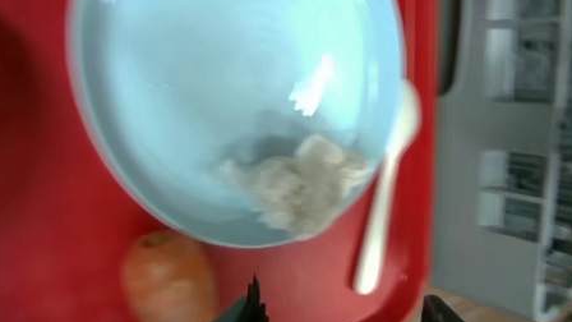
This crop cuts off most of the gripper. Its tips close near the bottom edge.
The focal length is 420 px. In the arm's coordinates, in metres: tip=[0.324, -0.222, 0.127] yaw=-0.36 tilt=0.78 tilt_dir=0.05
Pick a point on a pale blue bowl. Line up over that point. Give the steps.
Pale blue bowl: at (235, 33)
Spot straight below the gripper: (161, 211)
Offset right in the image ~ 0.046 m
Offset up in the image ~ 0.082 m
Image right, in the arm's axes = (cos(yaw), sin(yaw)) = (cos(-0.36), sin(-0.36)) = (0.936, -0.352)
Image up, in the arm's axes = (-sin(yaw), cos(yaw)) = (0.352, 0.936)
Move = offset right * image right + offset up * image up = 0.046 * (0.936, -0.352) + 0.082 * (0.352, 0.936) = (0.072, 0.061) m
Target = tip + move = (0.324, -0.222) + (0.072, 0.061) = (0.396, -0.161) m
Distance to move = sqrt(0.072**2 + 0.061**2) = 0.094 m
Lined up before the move (within 0.02 m)? 0.094 >= 0.02, so no
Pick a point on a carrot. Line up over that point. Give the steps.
Carrot: at (167, 276)
Spot straight below the gripper: (161, 211)
Offset right in the image ~ -0.003 m
Offset up in the image ~ -0.025 m
Image right, in the arm's axes = (cos(yaw), sin(yaw)) = (cos(-0.36), sin(-0.36)) = (0.936, -0.352)
Image up, in the arm's axes = (-sin(yaw), cos(yaw)) = (0.352, 0.936)
Move = offset right * image right + offset up * image up = -0.003 * (0.936, -0.352) + (-0.025) * (0.352, 0.936) = (-0.012, -0.022) m
Target = tip + move = (0.324, -0.222) + (-0.012, -0.022) = (0.312, -0.244) m
Distance to move = sqrt((-0.012)**2 + (-0.022)**2) = 0.025 m
Lined up before the move (within 0.02 m)? 0.025 >= 0.02, so no
